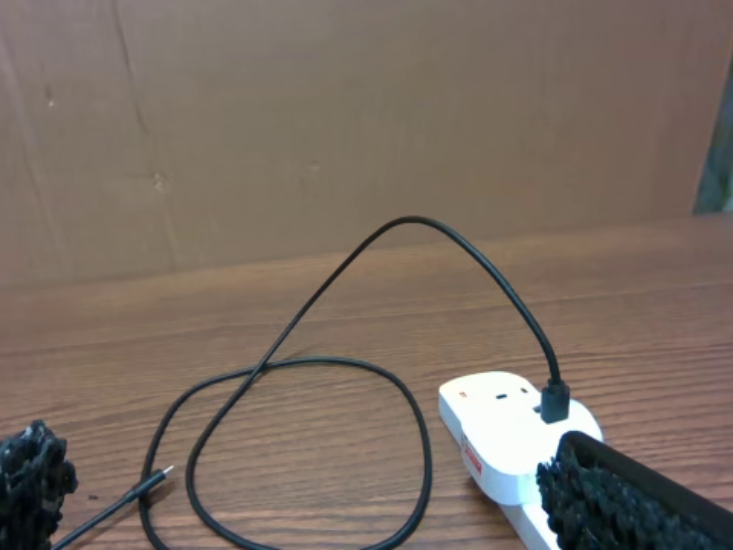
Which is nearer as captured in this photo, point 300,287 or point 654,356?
point 654,356

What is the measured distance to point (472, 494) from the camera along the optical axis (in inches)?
11.96

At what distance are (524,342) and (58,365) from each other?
429 mm

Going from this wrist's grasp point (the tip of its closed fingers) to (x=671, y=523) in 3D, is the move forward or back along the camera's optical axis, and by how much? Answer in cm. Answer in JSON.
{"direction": "back", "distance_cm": 2.4}

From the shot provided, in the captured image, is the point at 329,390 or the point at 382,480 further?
the point at 329,390

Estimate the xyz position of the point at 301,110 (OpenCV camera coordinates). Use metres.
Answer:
(-0.076, -0.189, 0.565)

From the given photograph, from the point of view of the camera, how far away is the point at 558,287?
0.522 metres

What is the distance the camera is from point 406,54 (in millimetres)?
554

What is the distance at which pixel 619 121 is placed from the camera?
61.2cm

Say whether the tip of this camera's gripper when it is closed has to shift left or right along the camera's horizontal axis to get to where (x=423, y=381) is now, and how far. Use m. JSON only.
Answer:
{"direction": "right", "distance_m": 0.054}

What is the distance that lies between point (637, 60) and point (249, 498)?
1.980ft

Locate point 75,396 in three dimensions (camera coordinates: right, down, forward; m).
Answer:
(-0.249, 0.104, 0.400)

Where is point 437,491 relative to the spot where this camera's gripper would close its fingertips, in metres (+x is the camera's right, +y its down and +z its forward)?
(0.053, 0.097, 0.212)

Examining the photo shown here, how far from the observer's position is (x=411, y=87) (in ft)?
1.867

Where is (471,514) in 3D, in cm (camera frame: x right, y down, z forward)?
(5.9, 13.8, 29.2)

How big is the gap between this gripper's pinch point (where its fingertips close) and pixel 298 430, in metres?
0.277

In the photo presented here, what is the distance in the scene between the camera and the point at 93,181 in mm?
568

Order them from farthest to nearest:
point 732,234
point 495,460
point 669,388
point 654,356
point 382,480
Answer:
point 732,234 → point 654,356 → point 669,388 → point 382,480 → point 495,460

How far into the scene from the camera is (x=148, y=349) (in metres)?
0.463

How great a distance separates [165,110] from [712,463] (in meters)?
0.578

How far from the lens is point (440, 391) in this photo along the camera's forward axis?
0.345m

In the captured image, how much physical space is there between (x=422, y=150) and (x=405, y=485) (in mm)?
403

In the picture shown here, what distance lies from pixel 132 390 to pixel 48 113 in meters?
0.353

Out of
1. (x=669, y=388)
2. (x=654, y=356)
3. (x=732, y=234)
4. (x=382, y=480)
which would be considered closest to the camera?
(x=382, y=480)

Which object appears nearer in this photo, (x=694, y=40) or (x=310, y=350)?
(x=310, y=350)

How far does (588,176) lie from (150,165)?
0.534m

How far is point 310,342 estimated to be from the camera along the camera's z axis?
1.498ft
